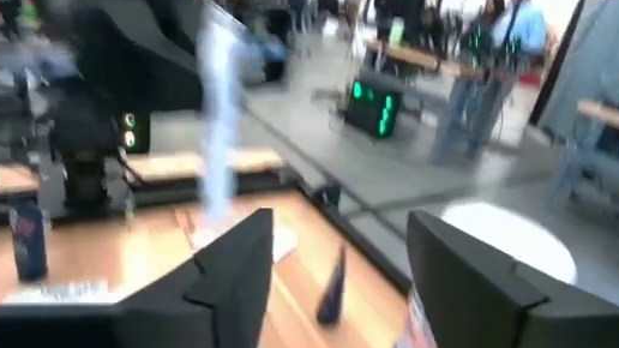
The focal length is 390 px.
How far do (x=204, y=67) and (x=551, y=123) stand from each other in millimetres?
4341

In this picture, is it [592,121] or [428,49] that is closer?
[592,121]

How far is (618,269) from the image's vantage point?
2.37m

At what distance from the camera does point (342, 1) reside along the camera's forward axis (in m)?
4.73

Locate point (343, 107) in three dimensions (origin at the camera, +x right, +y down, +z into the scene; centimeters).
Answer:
(38.0, -74.5, 433.2)

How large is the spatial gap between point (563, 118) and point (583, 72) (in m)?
0.44

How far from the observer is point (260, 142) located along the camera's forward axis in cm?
317.6

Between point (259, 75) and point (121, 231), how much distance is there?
16.66 inches

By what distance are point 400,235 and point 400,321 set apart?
1815mm

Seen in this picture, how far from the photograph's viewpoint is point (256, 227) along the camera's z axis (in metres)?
0.09

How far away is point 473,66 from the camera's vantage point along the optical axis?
9.964 ft

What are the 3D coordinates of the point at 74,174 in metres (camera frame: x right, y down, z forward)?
(-0.337, 0.001, 0.554)

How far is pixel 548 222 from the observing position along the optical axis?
2.78m

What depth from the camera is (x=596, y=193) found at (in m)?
2.70

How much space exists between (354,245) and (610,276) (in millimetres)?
2402

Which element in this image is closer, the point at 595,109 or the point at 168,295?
the point at 168,295

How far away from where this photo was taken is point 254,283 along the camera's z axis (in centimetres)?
8.4

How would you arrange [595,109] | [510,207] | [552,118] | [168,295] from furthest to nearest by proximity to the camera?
[552,118] > [510,207] > [595,109] > [168,295]

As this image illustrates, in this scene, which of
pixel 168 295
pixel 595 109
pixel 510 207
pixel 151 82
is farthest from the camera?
pixel 510 207

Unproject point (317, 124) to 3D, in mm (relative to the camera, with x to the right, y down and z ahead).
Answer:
(76, -495, 3847)

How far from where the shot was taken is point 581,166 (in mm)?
2665

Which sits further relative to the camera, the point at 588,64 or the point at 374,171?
the point at 588,64

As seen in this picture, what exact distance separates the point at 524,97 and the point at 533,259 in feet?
16.99
